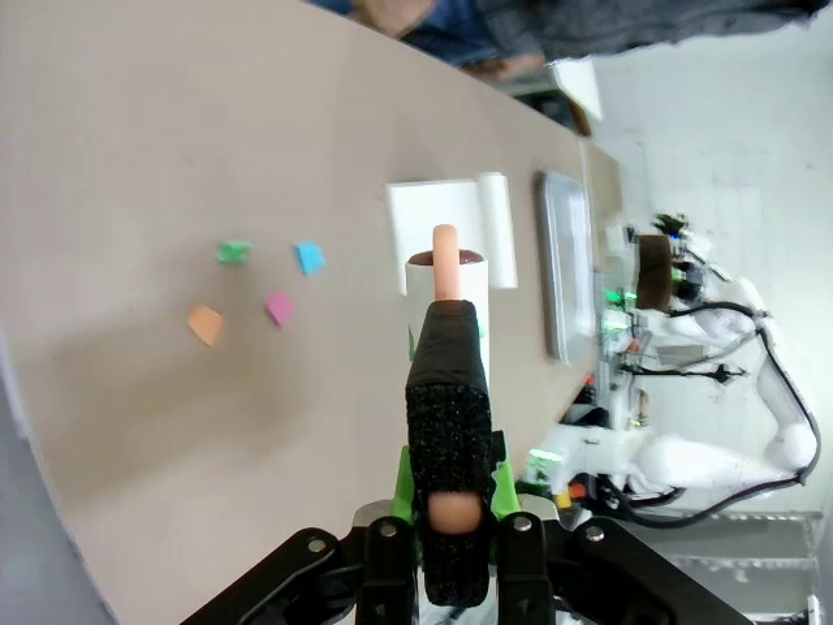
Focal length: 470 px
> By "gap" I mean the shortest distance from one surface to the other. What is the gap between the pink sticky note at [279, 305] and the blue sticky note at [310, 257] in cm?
Approximately 2.6 cm
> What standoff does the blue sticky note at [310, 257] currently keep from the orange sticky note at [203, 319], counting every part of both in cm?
Approximately 7.9 cm
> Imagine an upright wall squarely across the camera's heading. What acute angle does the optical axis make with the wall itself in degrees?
Approximately 57 deg
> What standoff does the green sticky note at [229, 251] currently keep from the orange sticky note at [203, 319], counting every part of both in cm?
Approximately 3.0 cm
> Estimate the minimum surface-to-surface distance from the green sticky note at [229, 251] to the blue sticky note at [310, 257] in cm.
Approximately 4.4 cm
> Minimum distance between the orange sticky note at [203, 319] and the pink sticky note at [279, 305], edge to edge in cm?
Approximately 4.0 cm
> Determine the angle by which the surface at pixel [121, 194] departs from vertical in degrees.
Approximately 90 deg
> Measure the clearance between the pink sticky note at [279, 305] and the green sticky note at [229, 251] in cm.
Approximately 3.3 cm
